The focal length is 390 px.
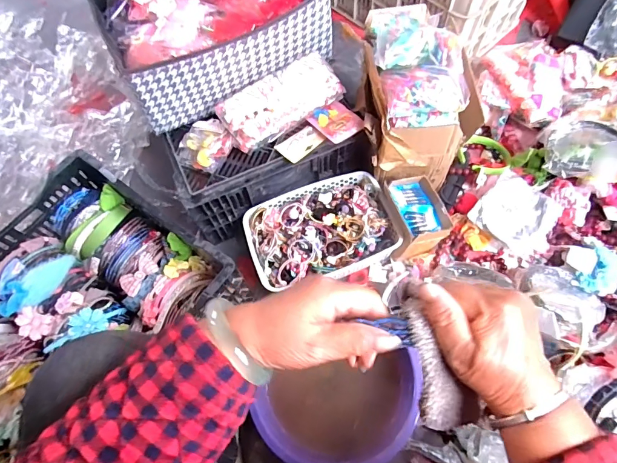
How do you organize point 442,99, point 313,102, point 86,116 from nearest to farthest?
point 442,99 → point 313,102 → point 86,116

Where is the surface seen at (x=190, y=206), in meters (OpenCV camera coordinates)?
(-0.223, -0.048, 0.741)

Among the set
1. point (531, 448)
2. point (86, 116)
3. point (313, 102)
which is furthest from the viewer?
point (86, 116)

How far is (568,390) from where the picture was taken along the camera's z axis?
24.75 inches

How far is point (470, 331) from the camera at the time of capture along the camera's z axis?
26.8cm

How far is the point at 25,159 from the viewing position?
86.3 cm

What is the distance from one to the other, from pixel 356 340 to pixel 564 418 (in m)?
0.145

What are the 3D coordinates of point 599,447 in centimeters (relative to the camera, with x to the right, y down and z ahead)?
(18.4, 13.6, 24.8)

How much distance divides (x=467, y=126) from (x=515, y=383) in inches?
21.64

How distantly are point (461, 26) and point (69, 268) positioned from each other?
3.258 feet

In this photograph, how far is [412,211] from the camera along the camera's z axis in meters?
0.782

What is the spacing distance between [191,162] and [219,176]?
60mm

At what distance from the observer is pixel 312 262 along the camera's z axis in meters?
0.765

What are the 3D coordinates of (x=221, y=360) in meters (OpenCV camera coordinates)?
(-0.059, 0.089, 0.269)

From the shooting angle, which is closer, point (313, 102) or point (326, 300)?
point (326, 300)

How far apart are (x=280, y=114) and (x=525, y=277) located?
0.562 m

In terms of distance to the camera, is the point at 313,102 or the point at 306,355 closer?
the point at 306,355

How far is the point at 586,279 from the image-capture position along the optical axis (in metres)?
0.764

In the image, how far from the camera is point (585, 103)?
0.945 metres

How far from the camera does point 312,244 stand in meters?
0.760

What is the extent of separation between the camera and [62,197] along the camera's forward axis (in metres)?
0.752

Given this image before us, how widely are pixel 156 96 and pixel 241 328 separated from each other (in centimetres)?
56.1

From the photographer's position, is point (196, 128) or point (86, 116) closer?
point (196, 128)
